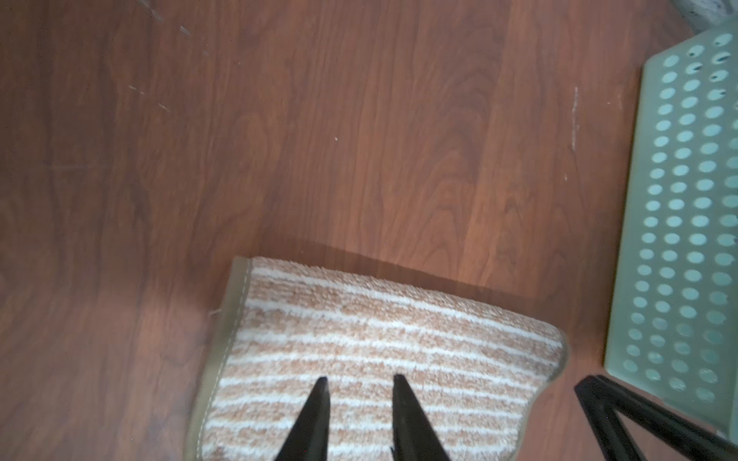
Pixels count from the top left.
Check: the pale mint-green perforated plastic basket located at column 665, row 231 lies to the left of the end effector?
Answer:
nope
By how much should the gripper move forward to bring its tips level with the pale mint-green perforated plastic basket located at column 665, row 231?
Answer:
14.9 centimetres
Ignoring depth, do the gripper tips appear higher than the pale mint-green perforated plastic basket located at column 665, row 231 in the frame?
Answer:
nope
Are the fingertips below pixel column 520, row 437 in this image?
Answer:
nope
